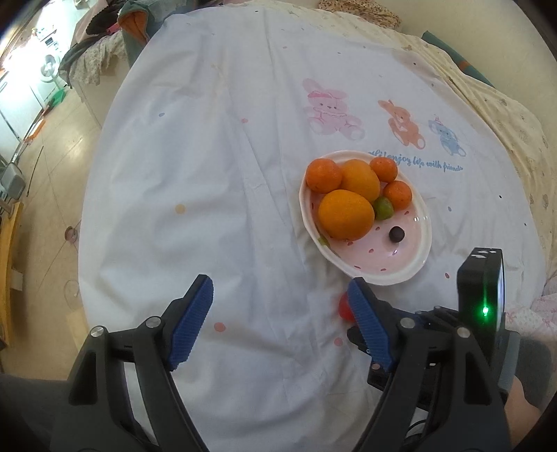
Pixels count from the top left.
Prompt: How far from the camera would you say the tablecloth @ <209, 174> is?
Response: 0.234 m

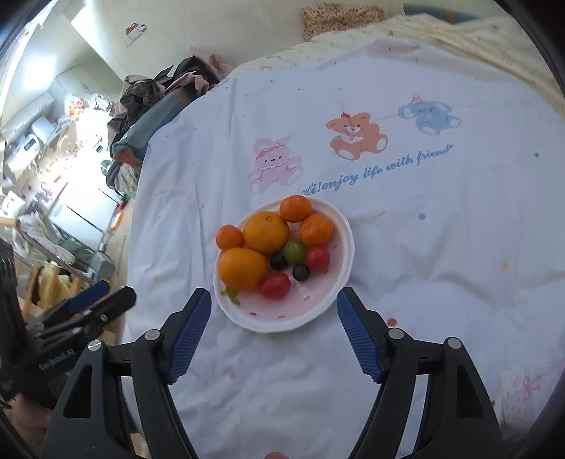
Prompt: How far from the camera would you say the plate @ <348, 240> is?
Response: 0.244 m

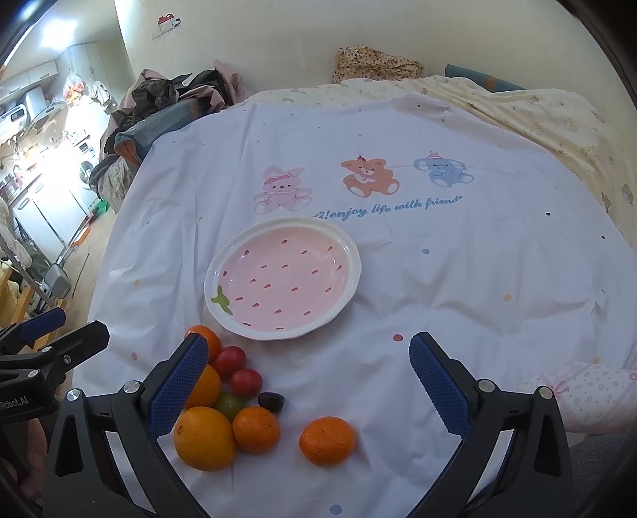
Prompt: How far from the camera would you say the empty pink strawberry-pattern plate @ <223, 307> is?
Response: 0.284 m

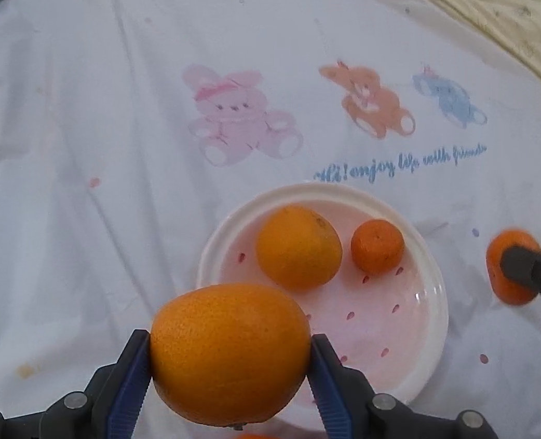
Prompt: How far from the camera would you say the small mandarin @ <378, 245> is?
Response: 0.244 m

